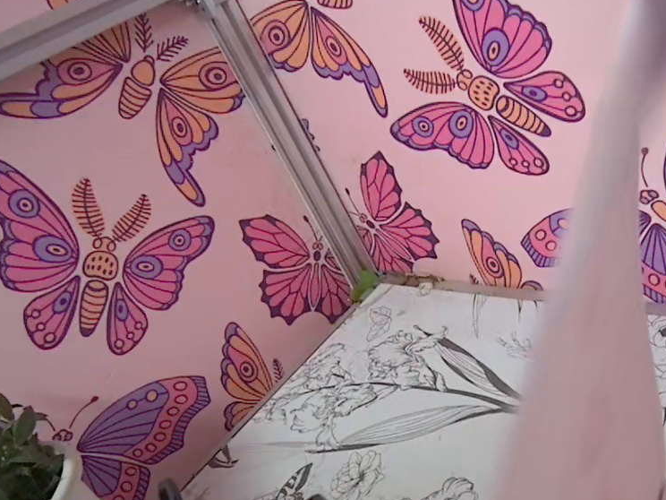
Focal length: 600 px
Along the viewing direction, how far away is the spot at (567, 109) (cm)? Answer in a sentence.
=> The image puts the spot at (567, 109) at a depth of 53.3 centimeters.
Is the spot at (286, 468) less than 30 centimeters away from where the picture was taken? Yes or no?
=> no
Between the spot at (44, 22) and the spot at (214, 417), which is nearer the lens? Answer in a sentence.
=> Out of the spot at (214, 417) and the spot at (44, 22), closest to the camera is the spot at (44, 22).
From where this photo was taken, how far away is the spot at (380, 193) (cm)? Answer in a sentence.
=> The camera sees the spot at (380, 193) at a depth of 79.8 centimeters.
i need the depth for the spot at (132, 478)
I need it in cm. Answer in a sentence.
=> In this image, the depth of the spot at (132, 478) is roughly 74.4 centimeters.
